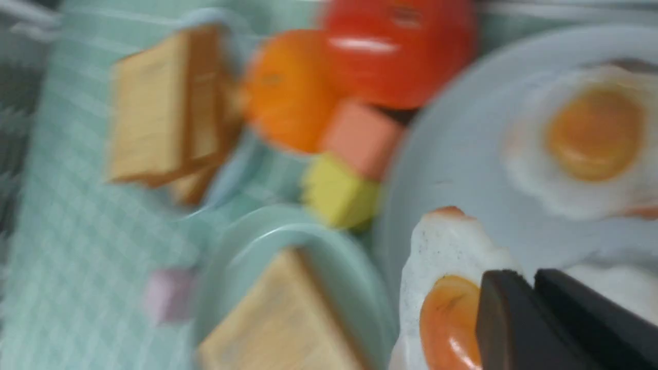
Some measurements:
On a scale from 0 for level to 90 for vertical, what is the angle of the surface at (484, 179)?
3 deg
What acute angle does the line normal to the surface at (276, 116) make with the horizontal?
60 deg
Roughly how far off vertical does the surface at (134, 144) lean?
85 deg
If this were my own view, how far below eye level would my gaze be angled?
48 deg
